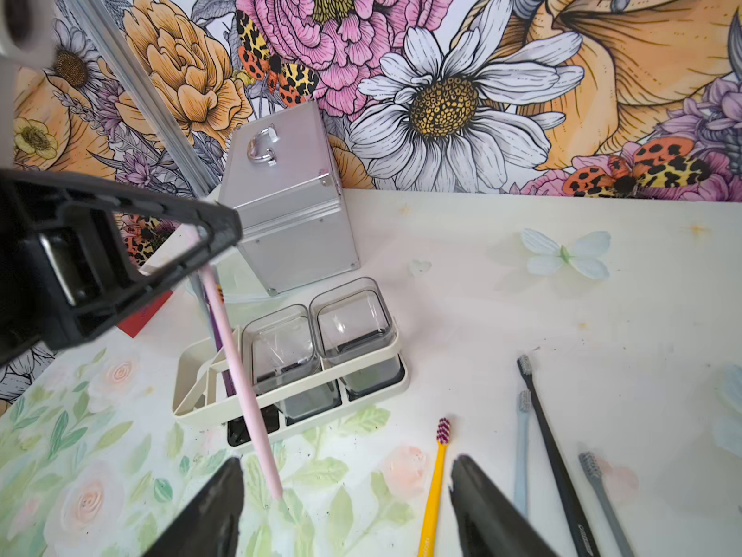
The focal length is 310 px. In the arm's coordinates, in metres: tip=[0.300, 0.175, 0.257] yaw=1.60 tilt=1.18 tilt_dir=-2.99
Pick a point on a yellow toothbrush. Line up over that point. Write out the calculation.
Yellow toothbrush: at (430, 521)
Going straight down, the gripper lands at: (423, 537)
Gap right in the image ≈ 0.007 m
Gap up in the image ≈ 0.012 m
Image right, in the arm's axes = (cos(yaw), sin(yaw)) = (cos(1.60), sin(1.60)) = (-0.029, 1.000)
Image up, in the arm's axes = (-sin(yaw), cos(yaw)) = (-1.000, -0.029)
Move = gap right * image right + gap up * image up = 0.007 * (-0.029, 1.000) + 0.012 * (-1.000, -0.029) = (-0.012, 0.007) m
Goal = tip + move = (0.300, 0.175) + (-0.012, 0.007) = (0.288, 0.182) m
Length of the move = sqrt((-0.012)^2 + 0.007^2) = 0.014 m
Already lined up (within 0.02 m)? 0.014 < 0.02, so yes
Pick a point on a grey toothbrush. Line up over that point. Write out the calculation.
Grey toothbrush: at (588, 461)
Going straight down, the gripper lands at: (423, 537)
Gap right in the image ≈ 0.150 m
Gap up in the image ≈ 0.049 m
Image right, in the arm's axes = (cos(yaw), sin(yaw)) = (cos(1.60), sin(1.60)) = (-0.029, 1.000)
Image up, in the arm's axes = (-sin(yaw), cos(yaw)) = (-1.000, -0.029)
Move = gap right * image right + gap up * image up = 0.150 * (-0.029, 1.000) + 0.049 * (-1.000, -0.029) = (-0.053, 0.149) m
Goal = tip + move = (0.300, 0.175) + (-0.053, 0.149) = (0.247, 0.324) m
Length of the move = sqrt((-0.053)^2 + 0.149^2) = 0.158 m
Already lined up (within 0.02 m)? 0.158 >= 0.02, so no
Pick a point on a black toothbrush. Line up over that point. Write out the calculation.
Black toothbrush: at (578, 527)
Going straight down, the gripper lands at: (423, 537)
Gap right in the image ≈ 0.126 m
Gap up in the image ≈ 0.005 m
Image right, in the arm's axes = (cos(yaw), sin(yaw)) = (cos(1.60), sin(1.60)) = (-0.029, 1.000)
Image up, in the arm's axes = (-sin(yaw), cos(yaw)) = (-1.000, -0.029)
Move = gap right * image right + gap up * image up = 0.126 * (-0.029, 1.000) + 0.005 * (-1.000, -0.029) = (-0.009, 0.126) m
Goal = tip + move = (0.300, 0.175) + (-0.009, 0.126) = (0.291, 0.301) m
Length of the move = sqrt((-0.009)^2 + 0.126^2) = 0.126 m
Already lined up (within 0.02 m)? 0.126 >= 0.02, so no
